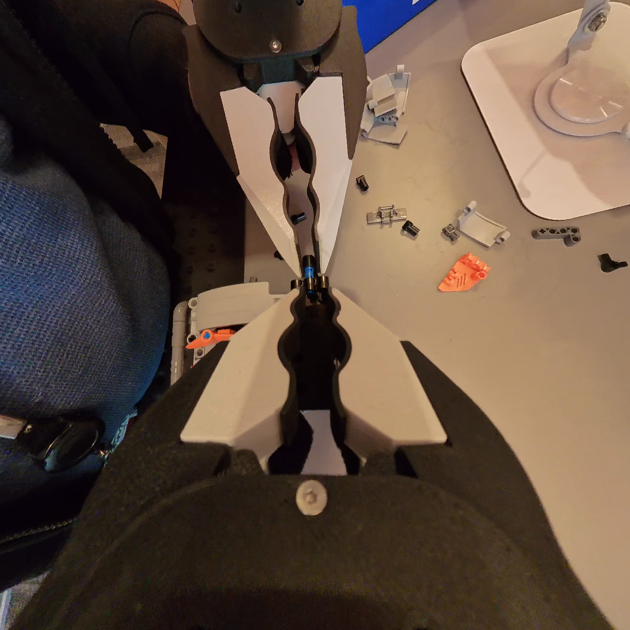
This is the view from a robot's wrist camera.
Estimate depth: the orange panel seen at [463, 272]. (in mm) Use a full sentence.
The orange panel seen at [463, 272] appears at a camera distance of 241mm.
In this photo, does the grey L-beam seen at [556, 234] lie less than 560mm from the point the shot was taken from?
yes
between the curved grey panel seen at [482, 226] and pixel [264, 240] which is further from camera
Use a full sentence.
Of the curved grey panel seen at [482, 226] and pixel [264, 240], the one with the larger depth is pixel [264, 240].
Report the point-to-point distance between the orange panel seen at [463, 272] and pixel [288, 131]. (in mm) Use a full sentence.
Pixel [288, 131] lies at a distance from the orange panel seen at [463, 272] of about 187mm.
